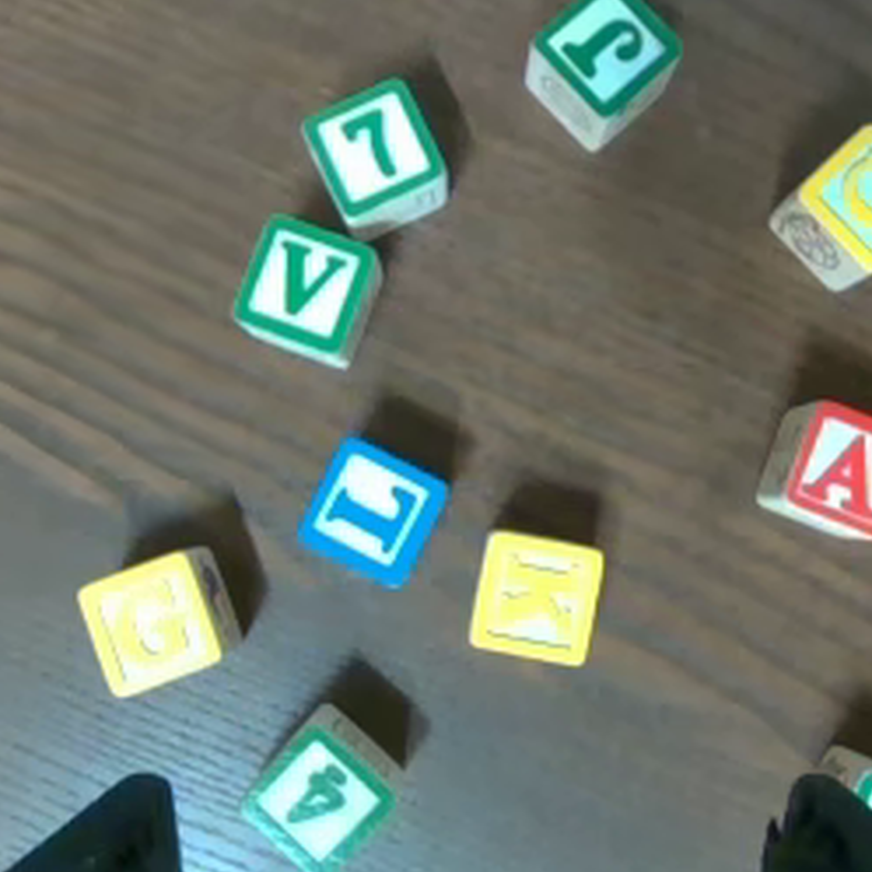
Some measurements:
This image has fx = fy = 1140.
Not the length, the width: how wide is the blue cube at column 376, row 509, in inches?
1.2 in
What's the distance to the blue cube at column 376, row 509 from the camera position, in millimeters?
293 mm
